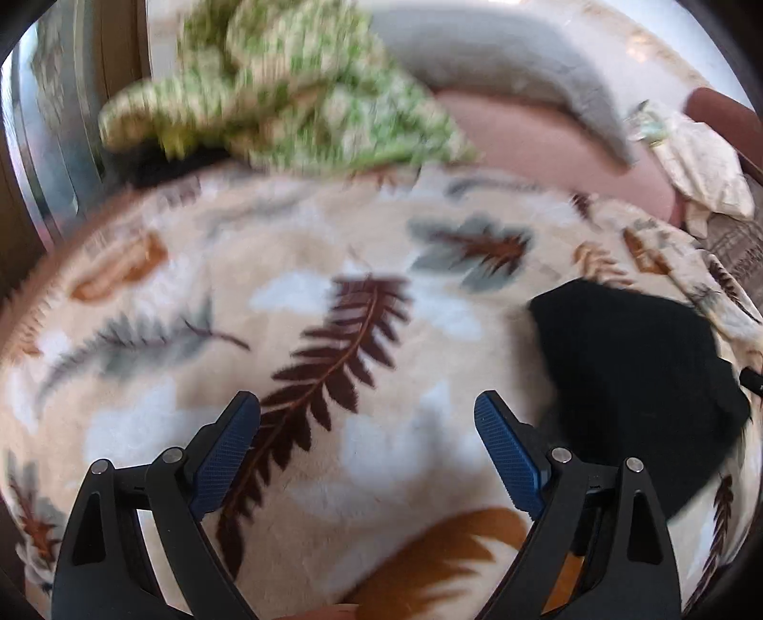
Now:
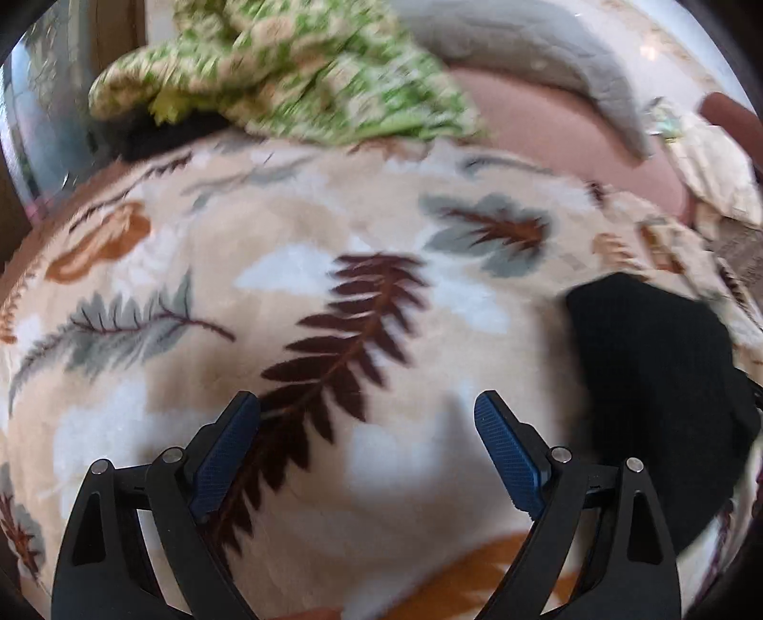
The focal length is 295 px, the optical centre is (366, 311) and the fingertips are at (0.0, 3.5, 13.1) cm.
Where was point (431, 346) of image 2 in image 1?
[413, 352]
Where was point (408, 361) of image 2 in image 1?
[392, 365]
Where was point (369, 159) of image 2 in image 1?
[362, 192]
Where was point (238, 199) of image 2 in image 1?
[248, 234]
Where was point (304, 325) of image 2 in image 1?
[306, 336]
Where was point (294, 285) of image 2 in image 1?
[298, 304]
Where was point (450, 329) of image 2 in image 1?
[431, 337]
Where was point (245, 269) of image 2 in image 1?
[256, 292]
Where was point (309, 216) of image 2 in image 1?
[309, 246]
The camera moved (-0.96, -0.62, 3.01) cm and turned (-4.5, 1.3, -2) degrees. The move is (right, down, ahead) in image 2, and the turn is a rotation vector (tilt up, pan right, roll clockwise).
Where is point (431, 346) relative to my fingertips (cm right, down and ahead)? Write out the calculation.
In image 1: (413, 352)
Lens distortion: small
Without the rotation = (413, 352) rotated by (4.5, -1.3, 2) degrees = (405, 330)
Parallax in x = 405 − 431 = -26 px
Pixels from centre = 405 − 366 = 39 px
Depth = (focal length × move right − pixels from centre × move ahead) / parallax = (295 × (-0.96) − 39 × 3.01) / (-26) = (-283.2 − 117.39) / (-26) = -400.59 / (-26) = 15.4 cm
Right of the camera = (x − centre x) × depth / focal length = (431 − 366) × 15.4 / 295 = 3.4 cm
Down from the camera = (y − centre y) × depth / focal length = (346 − 311) × 15.4 / 295 = 1.8 cm
From the fingertips = (right, down, depth) − fingertips = (3.4, 1.8, 15.4) − (0.0, 3.5, 13.1) = (3.4, -1.7, 2.3) cm
Is that point where the fingertips would close? no
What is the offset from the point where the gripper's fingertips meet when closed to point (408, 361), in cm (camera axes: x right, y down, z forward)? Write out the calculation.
In image 1: (392, 365)
Lens distortion: small
Without the rotation = (392, 365) rotated by (4.5, -1.3, 2) degrees = (384, 342)
Parallax in x = 384 − 408 = -24 px
Pixels from centre = 384 − 366 = 18 px
Depth = (focal length × move right − pixels from centre × move ahead) / parallax = (295 × (-0.96) − 18 × 3.01) / (-24) = (-283.2 − 54.18) / (-24) = -337.38 / (-24) = 14.1 cm
Right of the camera = (x − centre x) × depth / focal length = (408 − 366) × 14.1 / 295 = 2.0 cm
Down from the camera = (y − centre y) × depth / focal length = (361 − 311) × 14.1 / 295 = 2.4 cm
From the fingertips = (right, down, depth) − fingertips = (2.0, 2.4, 14.1) − (0.0, 3.5, 13.1) = (2.0, -1.1, 1.0) cm
Is that point where the fingertips would close? maybe
